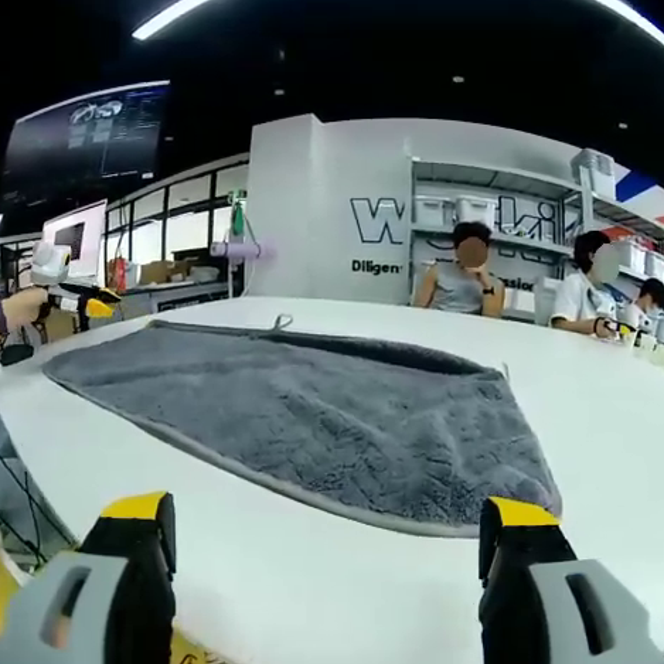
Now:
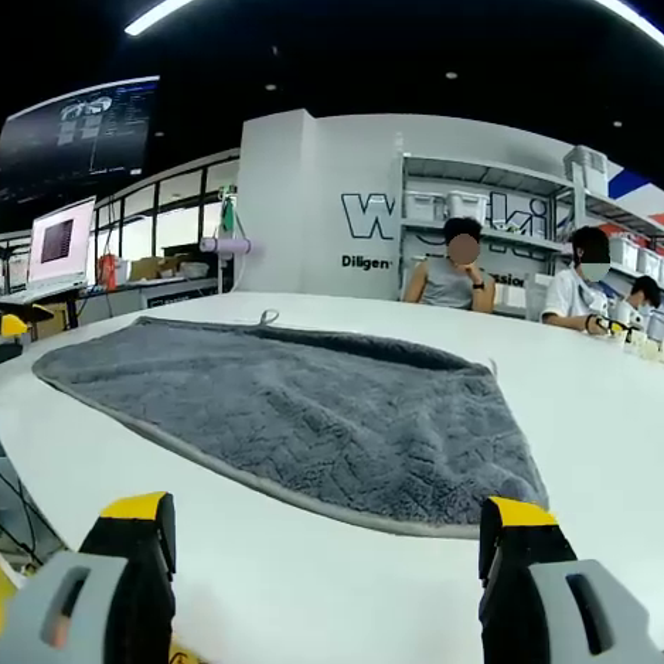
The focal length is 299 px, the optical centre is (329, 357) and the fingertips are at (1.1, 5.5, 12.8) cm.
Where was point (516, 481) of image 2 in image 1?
[530, 483]
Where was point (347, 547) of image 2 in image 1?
[360, 547]
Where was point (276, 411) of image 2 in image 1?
[293, 414]
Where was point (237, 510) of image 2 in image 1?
[256, 512]
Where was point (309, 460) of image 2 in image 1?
[329, 463]
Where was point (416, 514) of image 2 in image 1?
[436, 515]
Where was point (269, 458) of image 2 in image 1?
[289, 460]
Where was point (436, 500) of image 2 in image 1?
[455, 501]
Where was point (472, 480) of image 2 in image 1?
[488, 482]
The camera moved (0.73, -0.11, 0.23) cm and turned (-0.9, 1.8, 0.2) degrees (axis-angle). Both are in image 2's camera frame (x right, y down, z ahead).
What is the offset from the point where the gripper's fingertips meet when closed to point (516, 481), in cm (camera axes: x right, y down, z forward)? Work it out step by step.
Same point in image 1: (530, 483)
Lens distortion: too large to triangulate
Depth by eye: about 16.3 cm
Right of the camera: about 12.8 cm
Down from the camera: about 8.5 cm
Offset = (right, down, depth) - fingertips = (12.8, 8.5, 16.3) - (1.1, 5.5, 12.8) = (11.7, 3.0, 3.5) cm
Would the fingertips close on that exact spot? no
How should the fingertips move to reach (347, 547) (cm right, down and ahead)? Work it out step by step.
Same point in image 1: (360, 547)
Lens distortion: too large to triangulate
Depth by eye: about 13.8 cm
Right of the camera: about 1.0 cm
Down from the camera: about 10.2 cm
Offset = (right, down, depth) - fingertips = (1.0, 10.2, 13.8) - (1.1, 5.5, 12.8) = (-0.1, 4.7, 1.0) cm
Would the fingertips close on that exact spot? no
